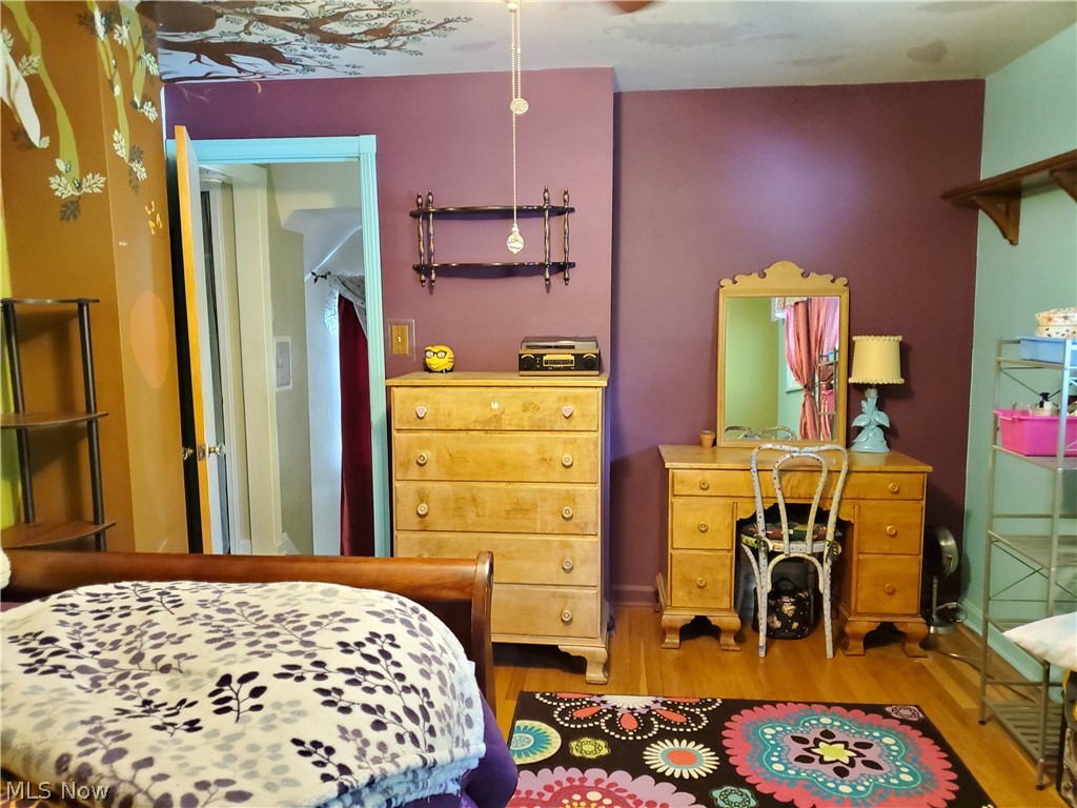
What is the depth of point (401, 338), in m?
3.471
